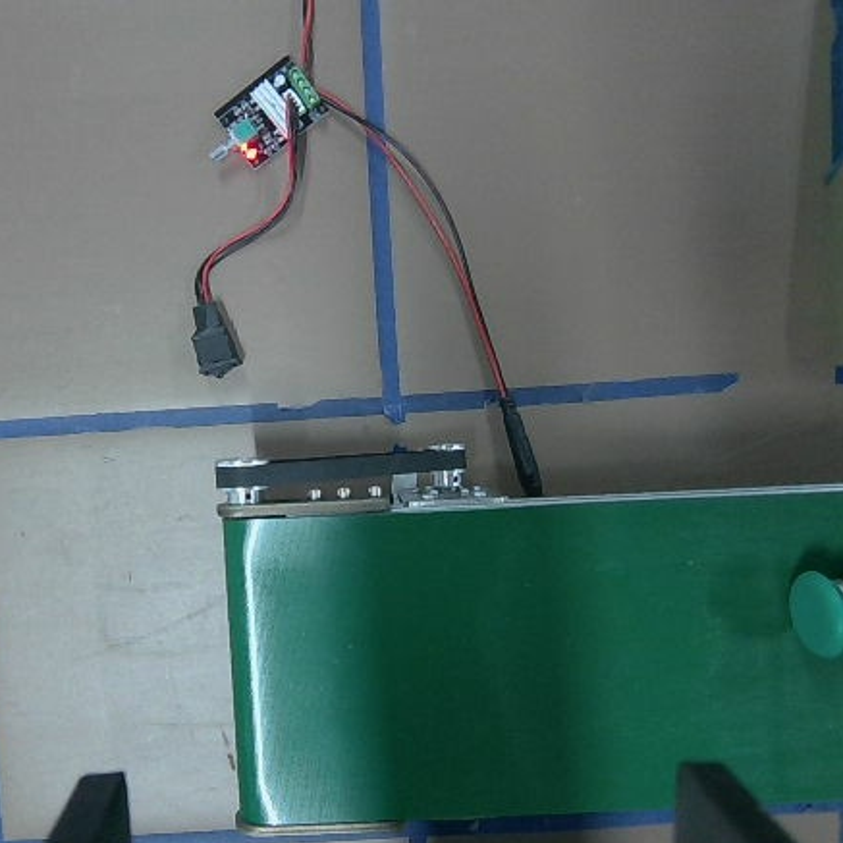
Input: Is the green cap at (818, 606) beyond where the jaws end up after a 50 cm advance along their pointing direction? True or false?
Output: false
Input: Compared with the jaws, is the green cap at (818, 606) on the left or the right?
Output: right
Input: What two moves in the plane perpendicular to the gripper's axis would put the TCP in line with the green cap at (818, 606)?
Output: 21.0 cm to the right, 3.4 cm down
